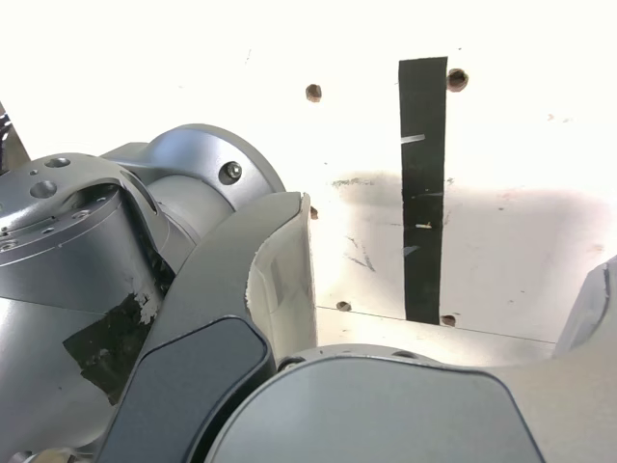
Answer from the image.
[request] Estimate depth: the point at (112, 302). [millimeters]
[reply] ~141 mm
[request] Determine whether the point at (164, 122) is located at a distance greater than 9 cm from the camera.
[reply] yes
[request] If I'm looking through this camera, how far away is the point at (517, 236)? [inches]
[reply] ~7.2 in
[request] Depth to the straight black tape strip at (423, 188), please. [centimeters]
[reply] ~18.9 cm
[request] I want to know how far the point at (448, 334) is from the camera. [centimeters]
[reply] ~23.0 cm
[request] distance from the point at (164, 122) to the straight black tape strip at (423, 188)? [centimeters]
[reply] ~15.6 cm
